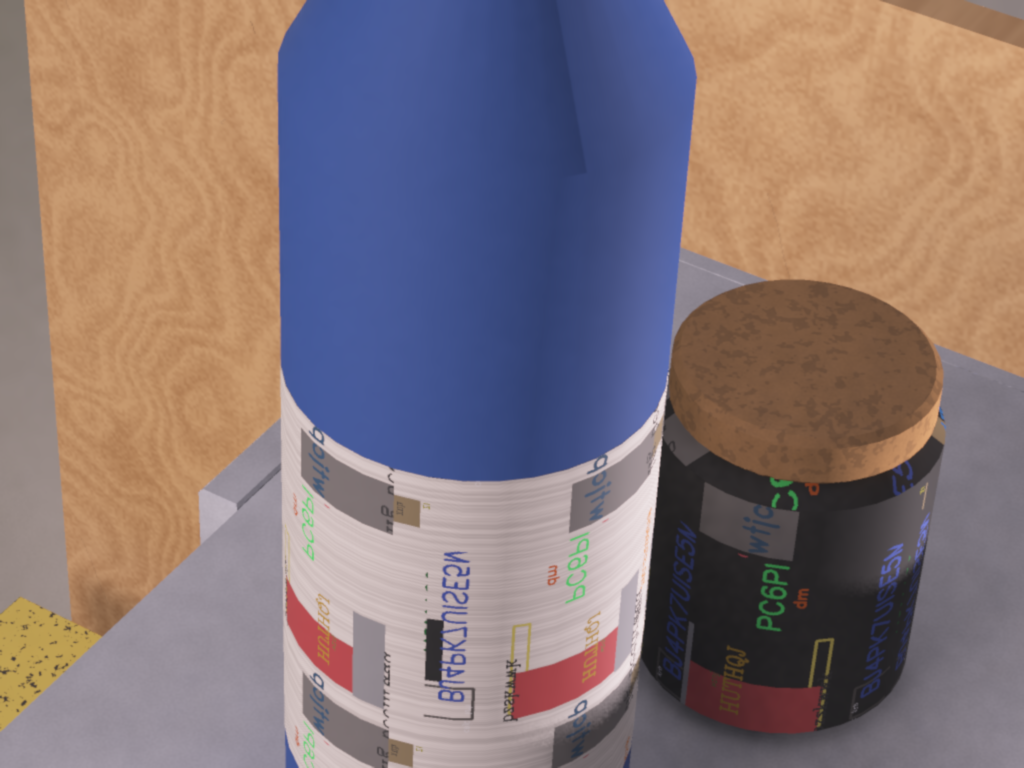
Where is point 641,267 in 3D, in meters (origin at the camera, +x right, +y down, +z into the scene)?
(0.027, -0.024, 0.588)

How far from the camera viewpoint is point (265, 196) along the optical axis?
1.364 m

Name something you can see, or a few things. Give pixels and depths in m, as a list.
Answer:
- jar (792,505): 0.708 m

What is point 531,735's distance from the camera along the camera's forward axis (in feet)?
2.155

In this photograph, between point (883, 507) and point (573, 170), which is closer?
point (573, 170)

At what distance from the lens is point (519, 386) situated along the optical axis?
58.9cm

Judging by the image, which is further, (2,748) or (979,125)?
(979,125)

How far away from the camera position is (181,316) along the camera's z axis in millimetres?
1445

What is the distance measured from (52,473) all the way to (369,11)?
2.548m

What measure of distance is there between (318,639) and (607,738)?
7.7 cm

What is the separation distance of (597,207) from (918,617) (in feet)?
0.906

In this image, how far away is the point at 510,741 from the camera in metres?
0.656

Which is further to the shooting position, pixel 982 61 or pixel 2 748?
pixel 982 61

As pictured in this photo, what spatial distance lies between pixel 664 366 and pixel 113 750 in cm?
21.4

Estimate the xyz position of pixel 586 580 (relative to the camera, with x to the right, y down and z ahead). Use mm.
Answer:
(17, 44, 634)

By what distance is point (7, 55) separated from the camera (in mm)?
3710

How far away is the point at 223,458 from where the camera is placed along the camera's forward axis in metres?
1.488

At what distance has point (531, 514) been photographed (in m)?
0.612
